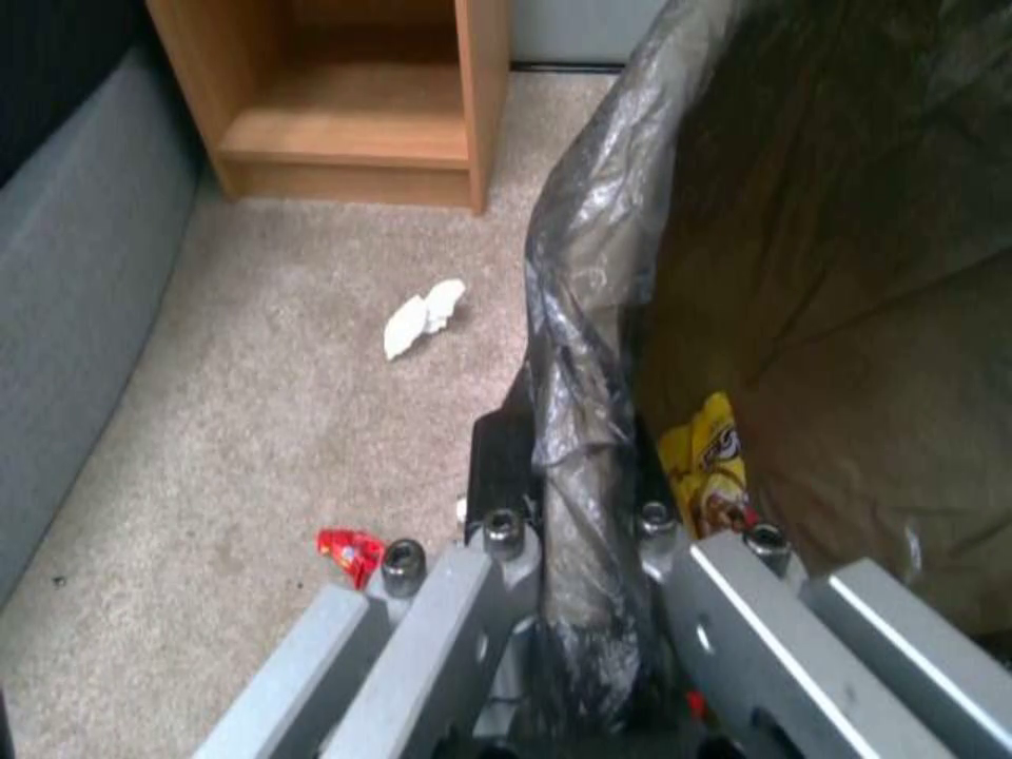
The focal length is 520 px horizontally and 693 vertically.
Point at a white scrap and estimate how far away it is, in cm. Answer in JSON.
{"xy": [427, 314], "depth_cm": 65.4}
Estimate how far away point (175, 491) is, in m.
0.568
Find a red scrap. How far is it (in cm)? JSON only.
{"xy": [356, 551], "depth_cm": 51.1}
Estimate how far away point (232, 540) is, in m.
0.538
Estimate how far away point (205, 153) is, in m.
0.835
